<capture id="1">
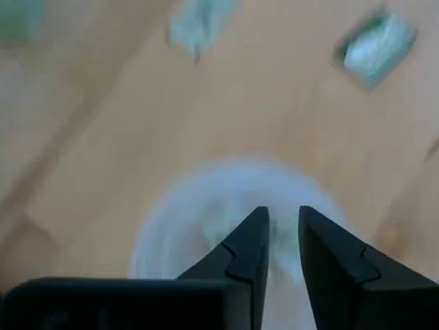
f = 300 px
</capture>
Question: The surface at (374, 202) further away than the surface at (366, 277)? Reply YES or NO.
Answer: YES

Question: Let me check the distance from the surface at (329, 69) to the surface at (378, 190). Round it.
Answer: 10 cm

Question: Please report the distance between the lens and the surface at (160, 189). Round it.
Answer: 23 cm

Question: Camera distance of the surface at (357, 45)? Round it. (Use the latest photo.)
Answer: 22 cm

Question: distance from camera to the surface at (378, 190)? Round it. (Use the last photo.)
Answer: 21 cm

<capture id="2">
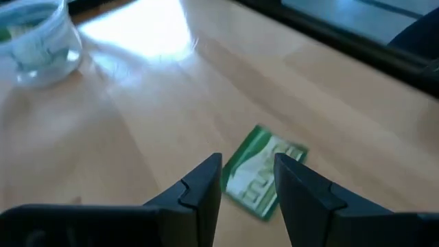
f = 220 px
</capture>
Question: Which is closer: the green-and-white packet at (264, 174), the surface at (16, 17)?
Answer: the green-and-white packet at (264, 174)

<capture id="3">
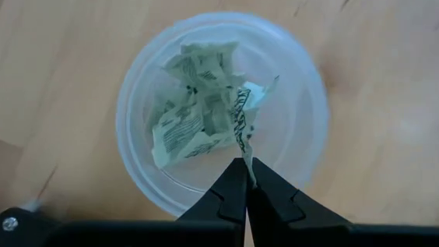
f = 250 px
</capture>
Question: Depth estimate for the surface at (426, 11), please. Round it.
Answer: 24 cm

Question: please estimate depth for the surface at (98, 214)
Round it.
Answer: 20 cm

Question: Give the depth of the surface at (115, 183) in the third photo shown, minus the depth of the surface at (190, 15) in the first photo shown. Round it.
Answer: -4 cm

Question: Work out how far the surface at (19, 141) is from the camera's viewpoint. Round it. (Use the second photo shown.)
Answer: 19 cm

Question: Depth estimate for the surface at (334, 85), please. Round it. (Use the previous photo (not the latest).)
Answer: 17 cm

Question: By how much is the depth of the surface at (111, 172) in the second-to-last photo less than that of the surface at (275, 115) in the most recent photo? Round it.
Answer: 7 cm

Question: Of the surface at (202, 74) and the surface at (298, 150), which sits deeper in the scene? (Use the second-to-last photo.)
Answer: the surface at (202, 74)

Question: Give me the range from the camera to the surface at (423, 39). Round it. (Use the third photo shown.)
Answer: 24 cm

